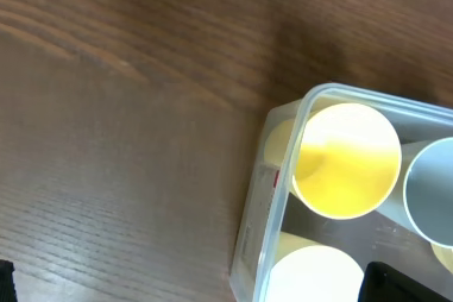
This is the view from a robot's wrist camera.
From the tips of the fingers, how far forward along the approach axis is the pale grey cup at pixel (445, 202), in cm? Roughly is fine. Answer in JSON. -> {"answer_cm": 18}
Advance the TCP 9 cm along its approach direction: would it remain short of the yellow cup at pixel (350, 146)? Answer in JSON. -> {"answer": true}
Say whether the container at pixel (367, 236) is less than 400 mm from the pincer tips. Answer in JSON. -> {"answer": true}
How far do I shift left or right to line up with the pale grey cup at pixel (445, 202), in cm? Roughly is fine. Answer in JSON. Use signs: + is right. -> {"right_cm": 20}
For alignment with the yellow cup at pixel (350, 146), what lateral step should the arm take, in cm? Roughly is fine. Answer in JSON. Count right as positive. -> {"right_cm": 13}
